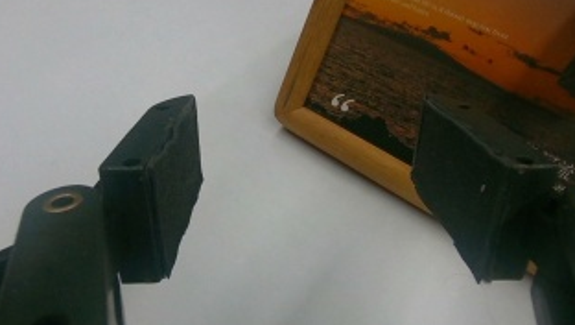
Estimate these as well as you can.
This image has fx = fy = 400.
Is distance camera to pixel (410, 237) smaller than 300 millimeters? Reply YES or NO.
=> YES
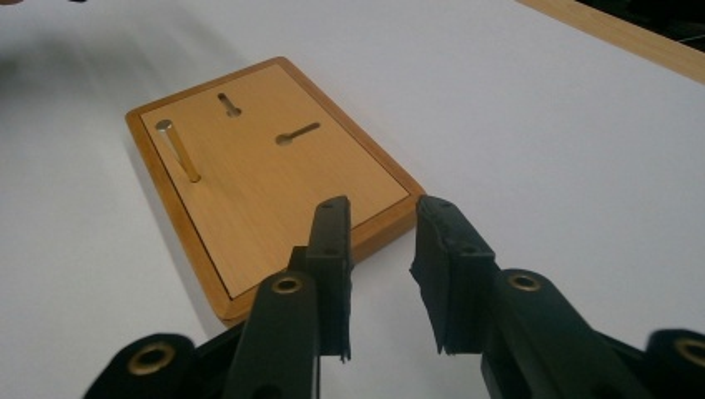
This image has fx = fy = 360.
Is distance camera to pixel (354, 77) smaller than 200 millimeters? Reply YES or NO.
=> NO
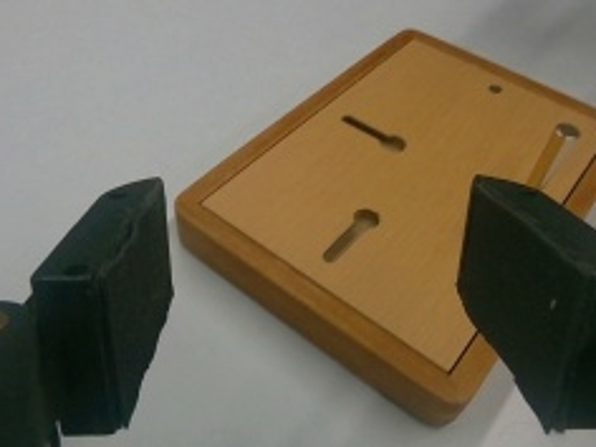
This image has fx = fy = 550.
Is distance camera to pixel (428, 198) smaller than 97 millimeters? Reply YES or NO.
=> NO
